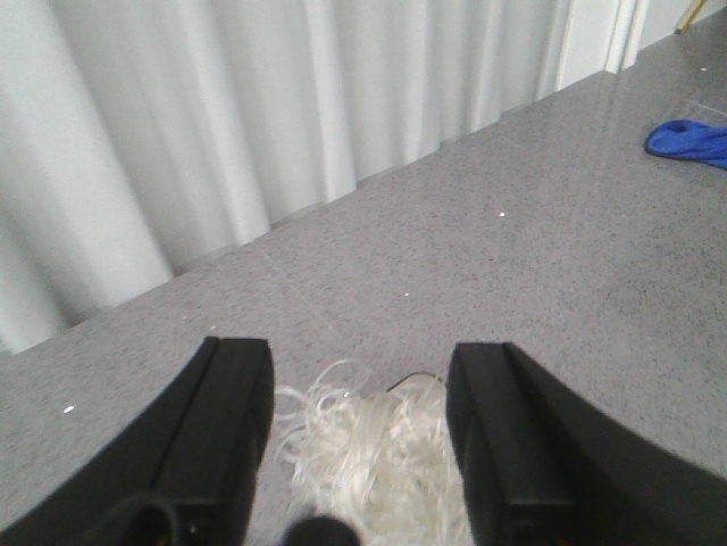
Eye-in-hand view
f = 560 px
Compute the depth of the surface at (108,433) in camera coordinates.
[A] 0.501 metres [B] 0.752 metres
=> [A]
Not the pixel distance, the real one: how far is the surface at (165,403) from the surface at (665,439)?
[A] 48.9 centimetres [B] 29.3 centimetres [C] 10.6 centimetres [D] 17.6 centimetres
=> [A]
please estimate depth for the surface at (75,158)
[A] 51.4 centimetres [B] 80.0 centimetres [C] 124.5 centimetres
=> [A]
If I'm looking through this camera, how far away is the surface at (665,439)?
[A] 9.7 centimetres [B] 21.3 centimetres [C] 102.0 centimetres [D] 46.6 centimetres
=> [D]
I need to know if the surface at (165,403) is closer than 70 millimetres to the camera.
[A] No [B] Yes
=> [A]
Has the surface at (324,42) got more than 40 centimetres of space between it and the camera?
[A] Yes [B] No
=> [A]
